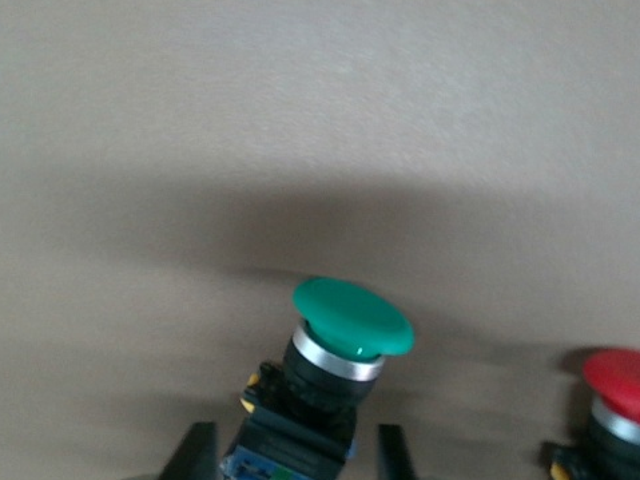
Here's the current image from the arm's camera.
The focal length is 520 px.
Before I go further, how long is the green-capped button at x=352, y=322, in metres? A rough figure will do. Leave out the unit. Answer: 0.04
